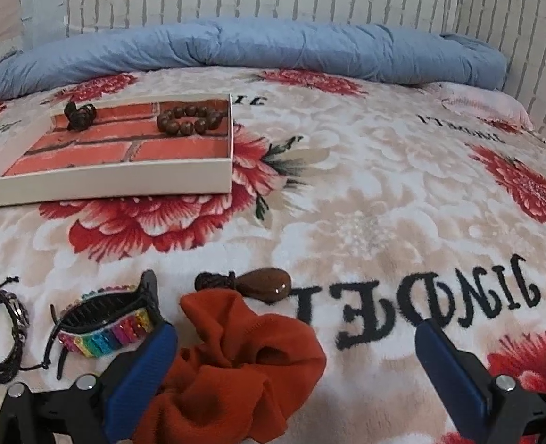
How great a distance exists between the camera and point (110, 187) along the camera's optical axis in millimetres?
236

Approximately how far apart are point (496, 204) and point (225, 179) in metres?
0.328

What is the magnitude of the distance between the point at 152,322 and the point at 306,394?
0.090 m

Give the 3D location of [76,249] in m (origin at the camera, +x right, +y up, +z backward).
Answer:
(-0.159, -0.020, -0.195)

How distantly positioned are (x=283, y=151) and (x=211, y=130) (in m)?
0.106

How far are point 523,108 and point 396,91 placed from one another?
52.5 cm

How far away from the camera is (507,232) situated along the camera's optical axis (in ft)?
0.805

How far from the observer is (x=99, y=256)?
0.629ft

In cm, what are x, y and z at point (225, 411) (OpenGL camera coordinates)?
(-1.9, -6.9, -8.9)

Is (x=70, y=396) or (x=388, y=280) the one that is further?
(x=388, y=280)

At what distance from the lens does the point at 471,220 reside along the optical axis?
25.5 cm

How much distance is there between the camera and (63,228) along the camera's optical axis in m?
0.212

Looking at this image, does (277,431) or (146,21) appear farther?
(146,21)

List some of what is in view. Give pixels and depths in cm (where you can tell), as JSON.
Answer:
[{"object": "rainbow beaded band", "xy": [107, 331]}, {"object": "brown bead bracelet", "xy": [190, 120]}, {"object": "orange scrunchie", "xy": [227, 379], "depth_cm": 9.6}, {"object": "brown teardrop pendant", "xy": [265, 284], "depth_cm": 18.0}, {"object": "shallow white box", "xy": [104, 181], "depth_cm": 23.2}]

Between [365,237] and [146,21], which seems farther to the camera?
[146,21]

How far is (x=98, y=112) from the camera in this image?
39.3 centimetres

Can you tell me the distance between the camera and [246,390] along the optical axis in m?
0.094

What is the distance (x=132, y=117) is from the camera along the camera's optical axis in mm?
408
